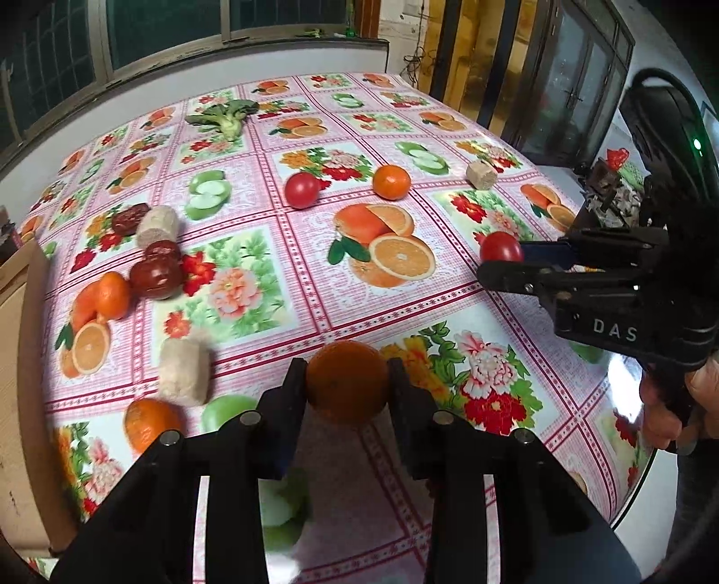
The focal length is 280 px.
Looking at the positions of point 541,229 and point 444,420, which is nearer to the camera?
point 444,420

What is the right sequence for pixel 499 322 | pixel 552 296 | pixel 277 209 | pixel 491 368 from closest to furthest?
1. pixel 552 296
2. pixel 491 368
3. pixel 499 322
4. pixel 277 209

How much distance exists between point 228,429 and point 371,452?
79 millimetres

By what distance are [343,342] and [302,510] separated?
8.6 cm

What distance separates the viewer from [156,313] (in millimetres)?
159

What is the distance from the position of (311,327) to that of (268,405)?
76 millimetres

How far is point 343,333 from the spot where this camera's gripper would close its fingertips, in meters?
0.033

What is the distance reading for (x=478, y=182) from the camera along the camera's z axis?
0.253m

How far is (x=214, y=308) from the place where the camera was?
164 mm

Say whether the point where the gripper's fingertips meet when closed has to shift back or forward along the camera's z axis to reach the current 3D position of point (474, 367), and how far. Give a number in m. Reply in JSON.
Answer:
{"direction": "forward", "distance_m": 0.020}

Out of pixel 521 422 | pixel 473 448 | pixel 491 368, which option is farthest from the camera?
pixel 491 368

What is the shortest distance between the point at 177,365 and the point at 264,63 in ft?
4.453

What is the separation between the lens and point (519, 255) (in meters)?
0.149

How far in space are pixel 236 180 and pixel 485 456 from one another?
0.289 metres

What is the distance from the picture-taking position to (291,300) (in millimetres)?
171

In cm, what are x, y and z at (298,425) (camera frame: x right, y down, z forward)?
(-1.8, 4.9, 9.5)

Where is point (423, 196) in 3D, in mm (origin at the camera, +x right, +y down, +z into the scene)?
(74, -93, 245)

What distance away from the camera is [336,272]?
18.7cm

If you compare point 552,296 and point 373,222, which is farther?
point 373,222

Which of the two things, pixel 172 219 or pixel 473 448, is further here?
pixel 172 219

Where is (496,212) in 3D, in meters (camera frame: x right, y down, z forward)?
(0.155, -0.084, 0.245)

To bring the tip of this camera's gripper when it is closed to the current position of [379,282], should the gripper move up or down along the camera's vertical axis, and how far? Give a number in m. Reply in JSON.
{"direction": "up", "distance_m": 0.043}

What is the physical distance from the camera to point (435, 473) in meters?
0.066

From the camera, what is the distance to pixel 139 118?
0.393 meters

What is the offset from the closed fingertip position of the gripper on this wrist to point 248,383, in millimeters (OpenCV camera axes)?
(-52, 14, 9)

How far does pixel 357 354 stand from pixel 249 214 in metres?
0.167

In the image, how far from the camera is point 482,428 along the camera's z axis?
127mm
